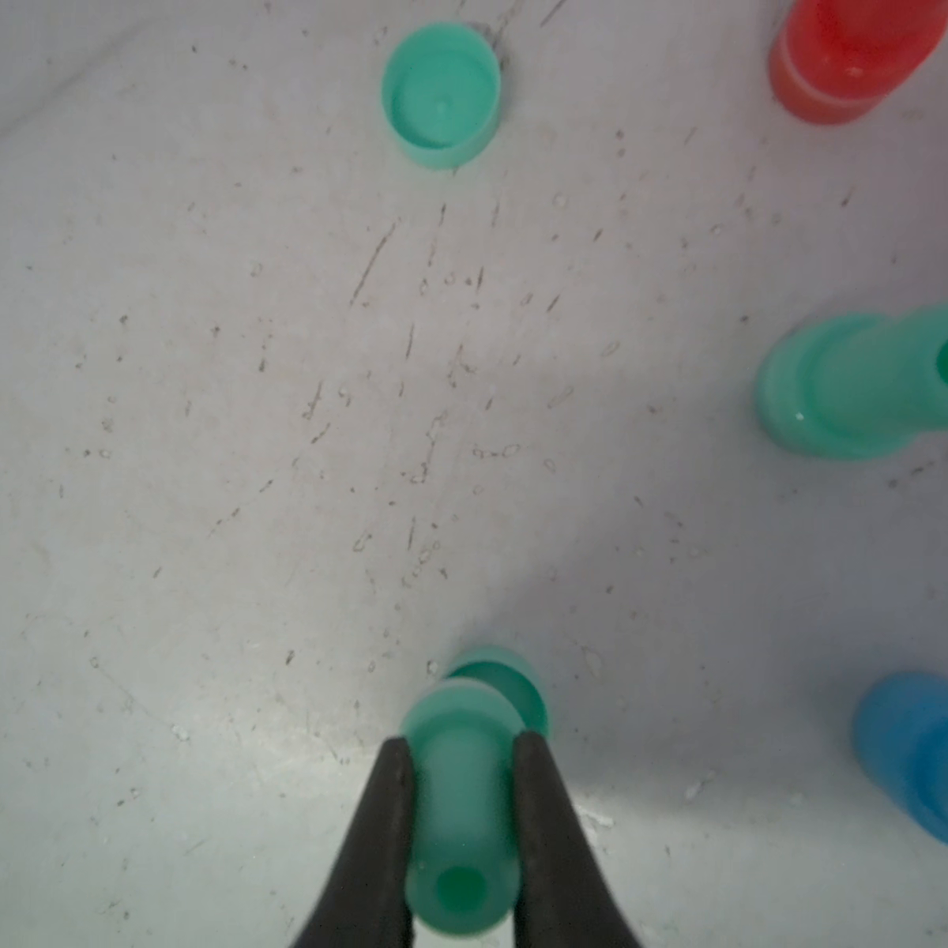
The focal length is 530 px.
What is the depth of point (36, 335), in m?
0.136
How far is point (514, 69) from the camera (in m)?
0.122
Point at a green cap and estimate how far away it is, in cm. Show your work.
Position in the image: (444, 64)
Edges: (381, 95), (499, 95)
Size in pixels = 499 - 381 = 118 px
Real size: about 2.7 cm
Distance = focal length * real size / size in pixels = 530 * 2.7 / 118 = 12.1 cm
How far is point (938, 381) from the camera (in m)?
0.077
